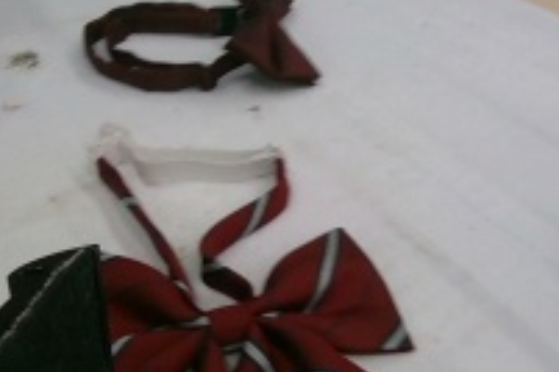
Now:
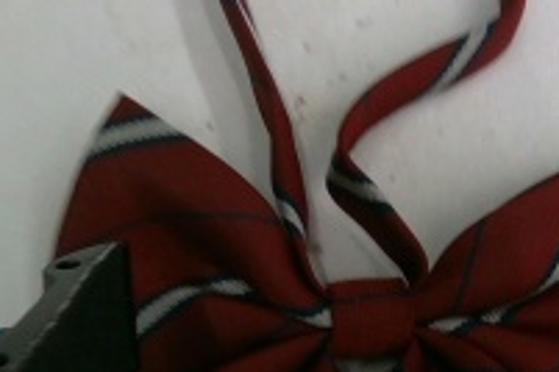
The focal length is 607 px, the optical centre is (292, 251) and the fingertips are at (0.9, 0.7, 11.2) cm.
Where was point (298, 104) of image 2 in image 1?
[181, 250]
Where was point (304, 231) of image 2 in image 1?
[189, 292]
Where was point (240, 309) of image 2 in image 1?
[161, 334]
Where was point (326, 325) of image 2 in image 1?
[206, 324]
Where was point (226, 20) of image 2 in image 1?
[133, 216]
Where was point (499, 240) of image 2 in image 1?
[286, 272]
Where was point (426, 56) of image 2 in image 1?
[240, 210]
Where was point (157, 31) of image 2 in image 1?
[97, 234]
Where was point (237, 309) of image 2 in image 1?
[159, 334]
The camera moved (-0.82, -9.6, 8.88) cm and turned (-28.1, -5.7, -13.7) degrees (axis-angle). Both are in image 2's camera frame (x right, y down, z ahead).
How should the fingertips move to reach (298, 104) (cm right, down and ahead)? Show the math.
Match in image 1: (181, 250)
Lens distortion: small
With the camera's turn undone = (181, 250) rotated by (28.1, 5.7, 13.7) degrees = (275, -93)
Parallax in y = -93 - 104 = -197 px
Pixels from centre = -93 - 251 = -344 px
Depth = (focal length × move down - pixels from centre × move ahead) / parallax = (607 × (-9.6) - (-344) × 8.88) / (-197) = (-5827.2 - (-3054.72)) / (-197) = -2772.48 / (-197) = 14.1 cm
Right of the camera = (x - centre x) × depth / focal length = (298 - 292) × 14.1 / 607 = 0.1 cm
Down from the camera = (y - centre y) × depth / focal length = (104 - 251) × 14.1 / 607 = -3.4 cm
Offset = (right, down, depth) - fingertips = (0.1, -3.4, 14.1) - (0.9, 0.7, 11.2) = (-0.8, -4.1, 2.9) cm
Between the fingers? no
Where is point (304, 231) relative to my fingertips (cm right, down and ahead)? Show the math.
Match in image 1: (189, 292)
Lens distortion: small
With the camera's turn undone = (189, 292) rotated by (28.1, 5.7, 13.7) degrees = (275, -40)
Parallax in y = -40 - 231 = -271 px
Pixels from centre = -40 - 251 = -291 px
Depth = (focal length × move down - pixels from centre × move ahead) / parallax = (607 × (-9.6) - (-291) × 8.88) / (-271) = (-5827.2 - (-2584.08)) / (-271) = -3243.12 / (-271) = 12.0 cm
Right of the camera = (x - centre x) × depth / focal length = (304 - 292) × 12.0 / 607 = 0.2 cm
Down from the camera = (y - centre y) × depth / focal length = (231 - 251) × 12.0 / 607 = -0.4 cm
Offset = (right, down, depth) - fingertips = (0.2, -0.4, 12.0) - (0.9, 0.7, 11.2) = (-0.7, -1.1, 0.8) cm
Between the fingers? maybe
